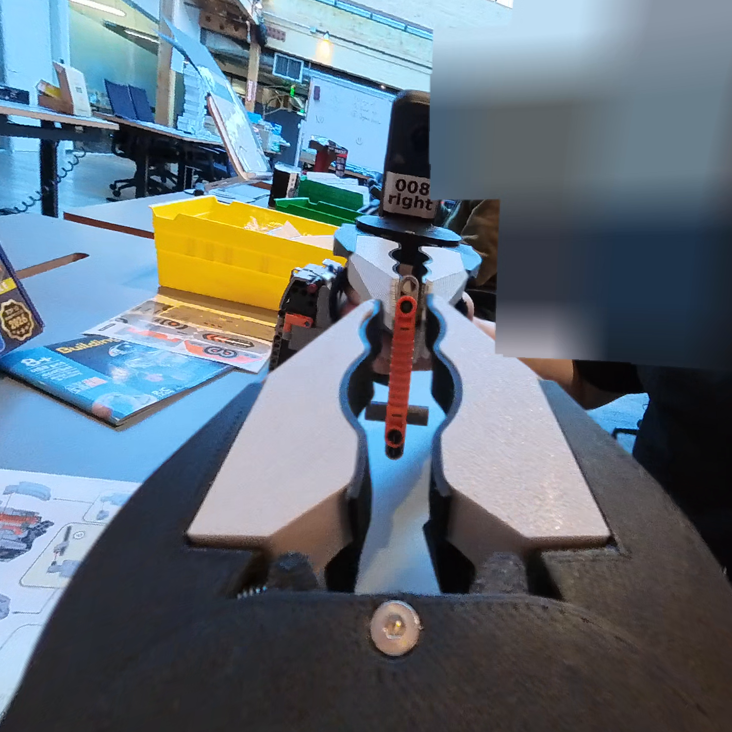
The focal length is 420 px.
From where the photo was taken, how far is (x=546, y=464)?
73 millimetres

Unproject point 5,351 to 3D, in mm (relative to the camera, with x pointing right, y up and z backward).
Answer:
(-257, 13, -329)

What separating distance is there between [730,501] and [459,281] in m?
0.22

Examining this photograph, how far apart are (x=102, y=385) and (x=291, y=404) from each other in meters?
0.32

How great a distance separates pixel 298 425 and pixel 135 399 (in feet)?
0.99

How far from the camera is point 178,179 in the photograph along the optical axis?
4.72 metres

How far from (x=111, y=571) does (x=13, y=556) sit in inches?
8.34

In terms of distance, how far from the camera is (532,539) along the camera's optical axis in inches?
2.48

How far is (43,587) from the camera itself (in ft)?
0.70

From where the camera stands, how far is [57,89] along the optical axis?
2527 mm

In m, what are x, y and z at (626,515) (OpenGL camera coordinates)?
(0.042, -0.024, -0.064)

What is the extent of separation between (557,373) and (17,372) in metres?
0.47

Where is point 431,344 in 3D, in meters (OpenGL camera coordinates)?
(0.021, 0.007, -0.123)

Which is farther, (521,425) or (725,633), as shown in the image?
(521,425)

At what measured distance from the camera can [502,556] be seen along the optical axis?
61mm

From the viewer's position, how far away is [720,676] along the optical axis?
0.05m

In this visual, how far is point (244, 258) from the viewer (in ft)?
1.79

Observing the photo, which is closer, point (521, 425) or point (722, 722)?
point (722, 722)

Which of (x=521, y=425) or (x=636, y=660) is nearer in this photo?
(x=636, y=660)

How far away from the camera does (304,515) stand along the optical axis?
7.0 centimetres

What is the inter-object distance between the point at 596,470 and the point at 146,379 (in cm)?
37.3
